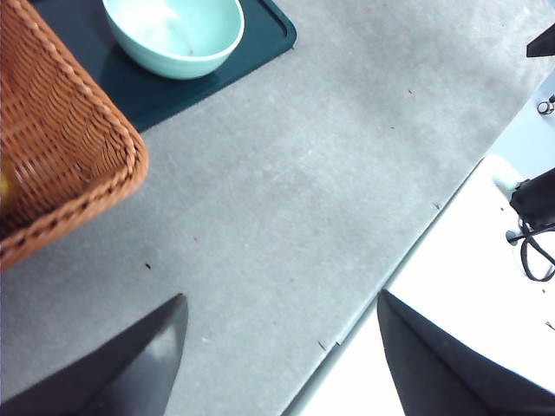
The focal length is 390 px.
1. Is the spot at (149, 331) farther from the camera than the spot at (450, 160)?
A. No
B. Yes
A
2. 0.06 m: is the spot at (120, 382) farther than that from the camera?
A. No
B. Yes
B
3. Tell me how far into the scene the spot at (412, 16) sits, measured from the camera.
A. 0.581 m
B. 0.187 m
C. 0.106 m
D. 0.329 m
A
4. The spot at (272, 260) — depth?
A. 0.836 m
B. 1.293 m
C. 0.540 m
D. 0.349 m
D
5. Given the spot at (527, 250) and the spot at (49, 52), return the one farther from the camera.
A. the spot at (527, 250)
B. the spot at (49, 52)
A
